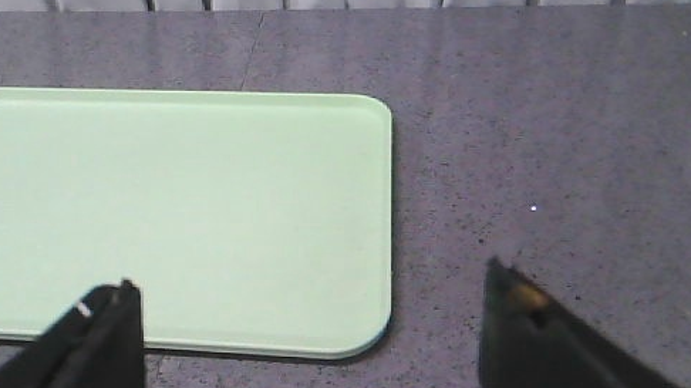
How far must the jaws travel forward to reach the level of the tray at (239,205)? A rough figure will do. Tell me briefly.
I'd say 34 cm.
How far should the hand move laterally to line up with the tray at (239,205)? A rough figure will do. Tell me briefly.
It comes to 4 cm left.
